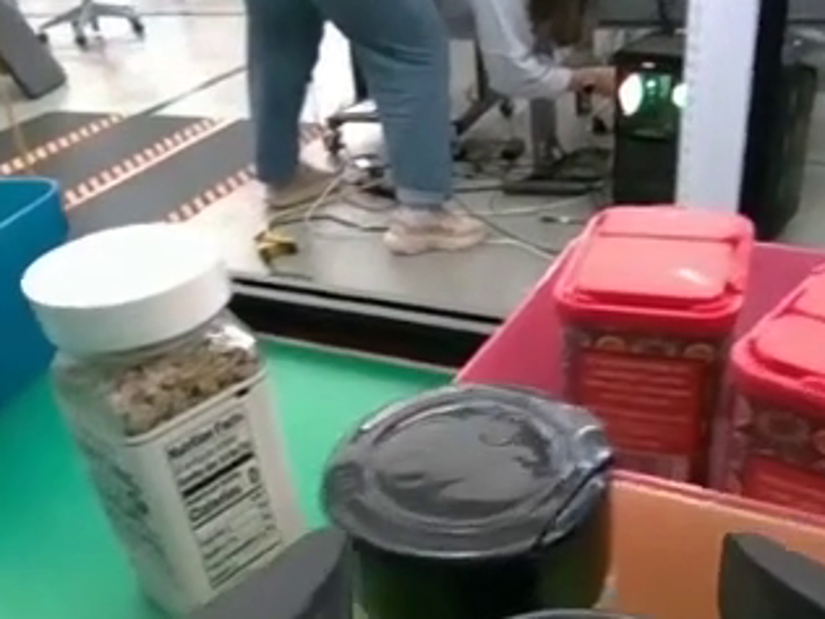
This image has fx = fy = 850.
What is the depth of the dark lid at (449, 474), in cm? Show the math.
Real span ≈ 4.2 cm
Opposite edges: (325, 474), (607, 474)
Apparent span = 607 - 325 = 282 px
Depth = focal length × real span / apparent span = 850 × 4.2 / 282 = 12.7 cm
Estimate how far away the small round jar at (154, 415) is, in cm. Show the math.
Real span ≈ 5.1 cm
Opposite edges: (79, 447), (265, 370)
Apparent span = √((265 - 79)² + (447 - 370)²) = 201 px
Depth = focal length × real span / apparent span = 850 × 5.1 / 201 = 21.6 cm
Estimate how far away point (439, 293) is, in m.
2.156
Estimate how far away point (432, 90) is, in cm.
207.8
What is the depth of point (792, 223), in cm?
234.8
